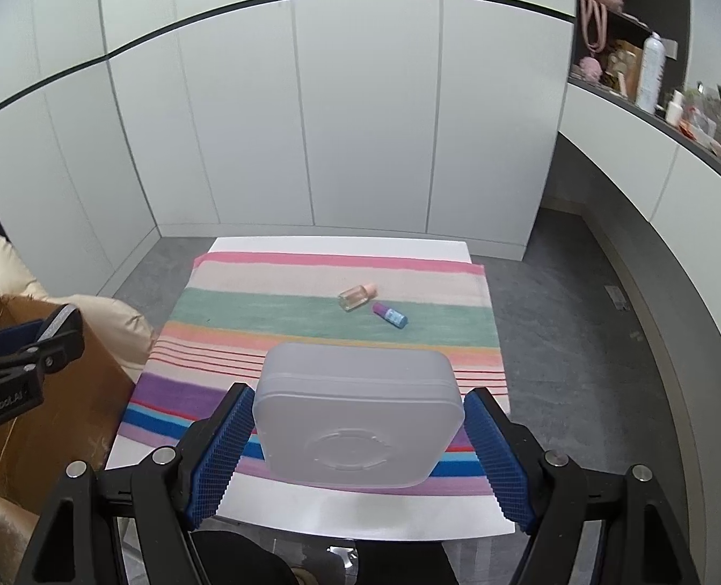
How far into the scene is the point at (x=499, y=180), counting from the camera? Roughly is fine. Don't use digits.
one thousand one hundred twelve millimetres
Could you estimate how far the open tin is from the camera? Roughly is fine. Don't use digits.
no open tin in view
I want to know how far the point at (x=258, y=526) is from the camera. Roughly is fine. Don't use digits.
two hundred ninety-nine millimetres
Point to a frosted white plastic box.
(x=355, y=409)
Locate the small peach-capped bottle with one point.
(x=357, y=295)
